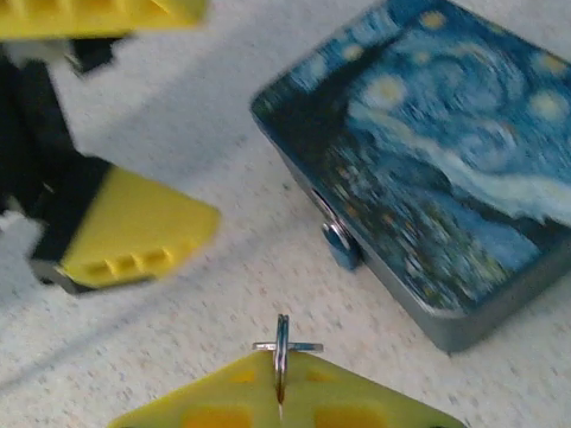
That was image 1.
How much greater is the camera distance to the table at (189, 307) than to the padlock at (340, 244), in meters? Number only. 0.047
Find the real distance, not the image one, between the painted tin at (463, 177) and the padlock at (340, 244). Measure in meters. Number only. 0.081
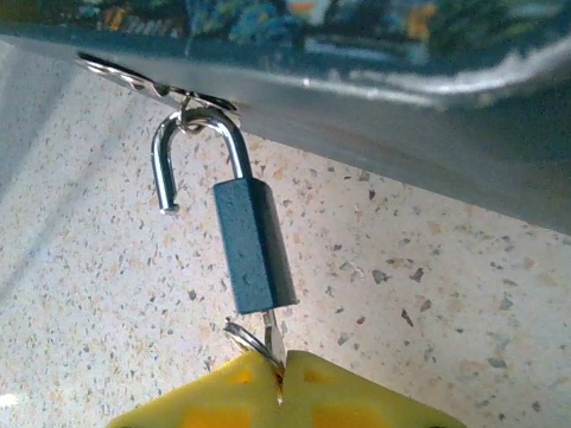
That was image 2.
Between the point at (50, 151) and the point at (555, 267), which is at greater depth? point at (50, 151)
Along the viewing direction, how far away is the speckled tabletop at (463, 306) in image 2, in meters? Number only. 0.100
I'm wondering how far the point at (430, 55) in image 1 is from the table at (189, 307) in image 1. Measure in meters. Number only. 0.213
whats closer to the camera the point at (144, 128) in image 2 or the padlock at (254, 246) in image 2 padlock at (254, 246) in image 2
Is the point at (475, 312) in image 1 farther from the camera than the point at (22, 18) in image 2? Yes.
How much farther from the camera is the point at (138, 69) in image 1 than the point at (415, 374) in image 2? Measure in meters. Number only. 0.361
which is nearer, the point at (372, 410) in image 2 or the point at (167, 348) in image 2 point at (372, 410) in image 2
